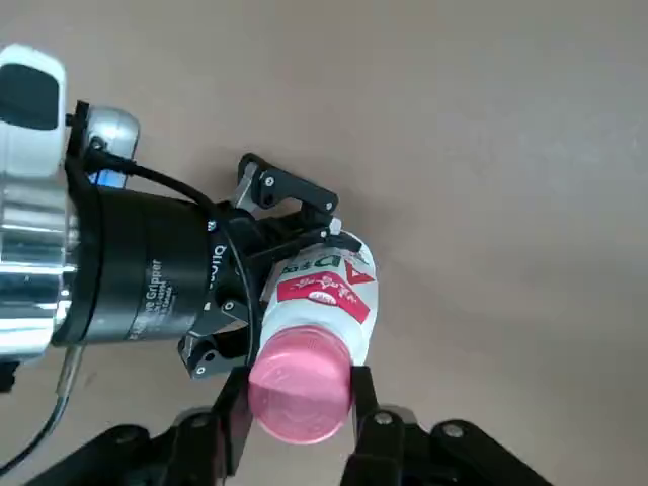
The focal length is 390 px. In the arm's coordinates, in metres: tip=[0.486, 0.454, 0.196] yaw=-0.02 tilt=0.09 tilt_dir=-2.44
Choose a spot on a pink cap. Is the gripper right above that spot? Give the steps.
Pink cap: at (300, 382)
Going straight down, the gripper lands at: (303, 381)
Error right in the image: about 0.001 m
Error up in the image: about 0.009 m
Image right, in the arm's axes = (cos(yaw), sin(yaw)) = (cos(-0.02), sin(-0.02)) = (1.000, -0.020)
Image up, in the arm's axes = (-sin(yaw), cos(yaw)) = (0.020, 1.000)
Move = error right * image right + error up * image up = 0.001 * (1.000, -0.020) + 0.009 * (0.020, 1.000) = (0.001, 0.009) m
New position = tip + move = (0.486, 0.454) + (0.001, 0.009) = (0.487, 0.463) m
Distance to move = sqrt(0.001^2 + 0.009^2) = 0.009 m
Lined up (within 0.02 m)? 0.009 < 0.02, so yes
